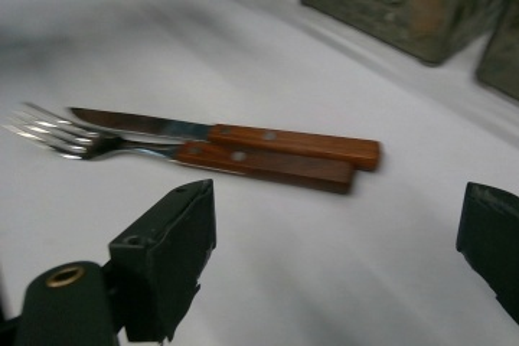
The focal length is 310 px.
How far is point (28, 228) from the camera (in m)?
0.16
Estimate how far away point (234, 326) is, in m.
0.12
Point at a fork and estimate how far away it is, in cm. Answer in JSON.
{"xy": [77, 140], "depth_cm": 18.9}
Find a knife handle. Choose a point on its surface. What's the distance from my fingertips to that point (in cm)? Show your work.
Where the fingertips would meet: pixel (330, 191), depth ≈ 11.2 cm
Knife handle: pixel (353, 150), depth ≈ 16.3 cm
Ahead = object depth - fingertip depth = 16.3 - 11.2 = 5.1 cm
Right of the fingertips ≈ 1.6 cm
Down from the fingertips ≈ -1.8 cm
Distance = √(ahead² + right² + down²) = √(5.1² + 1.6² + (-1.8)²) = 5.6 cm
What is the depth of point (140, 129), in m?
0.19
